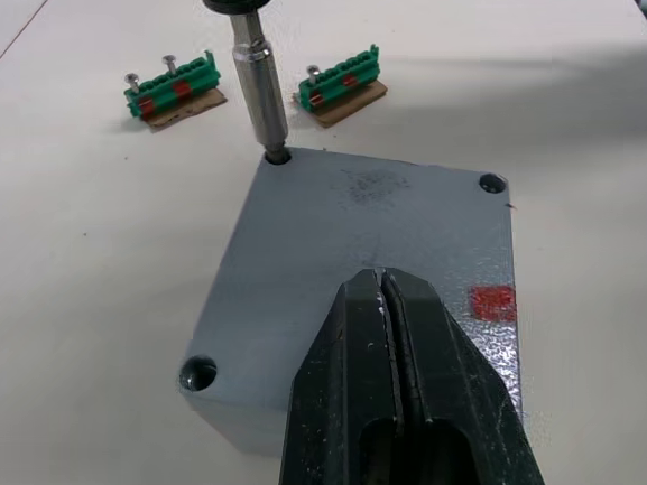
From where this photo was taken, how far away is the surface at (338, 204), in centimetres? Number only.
12.5
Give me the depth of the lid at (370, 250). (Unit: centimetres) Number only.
11.1
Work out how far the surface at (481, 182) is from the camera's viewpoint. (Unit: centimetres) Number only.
12.6
